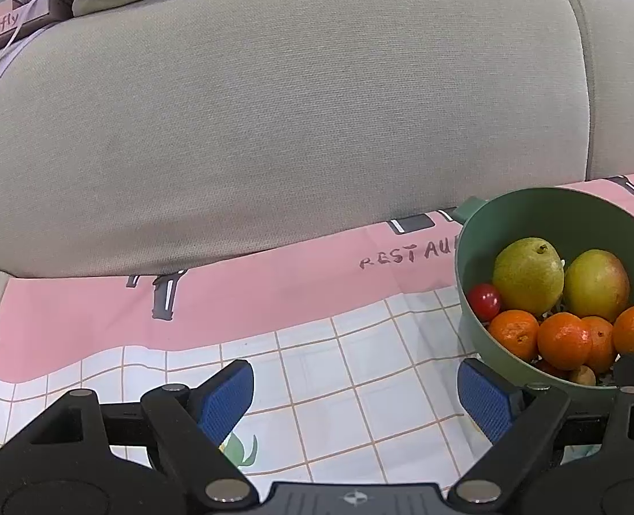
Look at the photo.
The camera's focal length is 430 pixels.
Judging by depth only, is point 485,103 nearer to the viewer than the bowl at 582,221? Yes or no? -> no
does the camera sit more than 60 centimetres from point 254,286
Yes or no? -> no
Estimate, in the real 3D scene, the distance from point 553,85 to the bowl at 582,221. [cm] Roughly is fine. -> 20
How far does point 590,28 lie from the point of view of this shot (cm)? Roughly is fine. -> 41
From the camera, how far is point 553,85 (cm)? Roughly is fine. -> 43
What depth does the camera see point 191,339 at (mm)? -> 356
